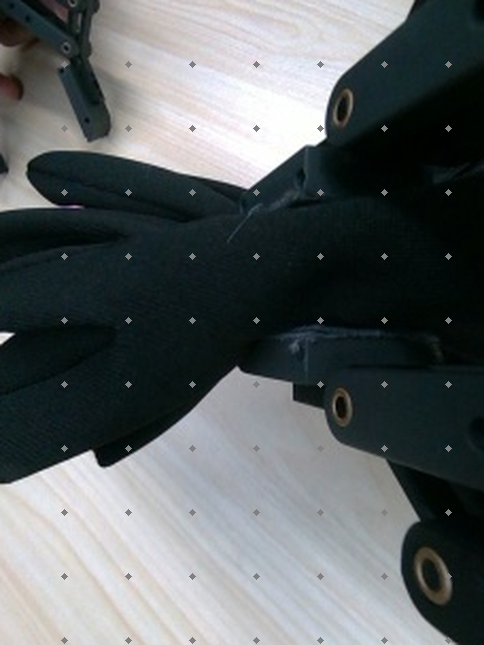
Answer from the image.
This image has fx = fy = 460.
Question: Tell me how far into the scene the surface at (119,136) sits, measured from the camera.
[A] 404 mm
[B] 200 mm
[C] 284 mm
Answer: [C] 284 mm

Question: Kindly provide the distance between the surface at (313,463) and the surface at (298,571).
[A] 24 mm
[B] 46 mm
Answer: [B] 46 mm

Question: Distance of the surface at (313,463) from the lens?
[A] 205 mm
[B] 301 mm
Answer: [A] 205 mm

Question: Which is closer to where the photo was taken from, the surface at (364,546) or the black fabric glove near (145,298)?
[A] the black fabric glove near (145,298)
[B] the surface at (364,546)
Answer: [A] the black fabric glove near (145,298)

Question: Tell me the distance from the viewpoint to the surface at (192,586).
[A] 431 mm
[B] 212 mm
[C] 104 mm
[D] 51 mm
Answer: [B] 212 mm

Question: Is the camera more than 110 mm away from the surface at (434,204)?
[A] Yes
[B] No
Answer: [B] No

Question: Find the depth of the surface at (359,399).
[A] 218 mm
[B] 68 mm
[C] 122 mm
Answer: [B] 68 mm

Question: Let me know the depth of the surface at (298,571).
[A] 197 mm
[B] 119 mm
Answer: [A] 197 mm

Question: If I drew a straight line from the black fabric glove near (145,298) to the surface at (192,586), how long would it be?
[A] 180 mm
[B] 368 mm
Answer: [A] 180 mm

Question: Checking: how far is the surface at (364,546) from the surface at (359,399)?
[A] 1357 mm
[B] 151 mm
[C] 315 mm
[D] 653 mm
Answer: [B] 151 mm

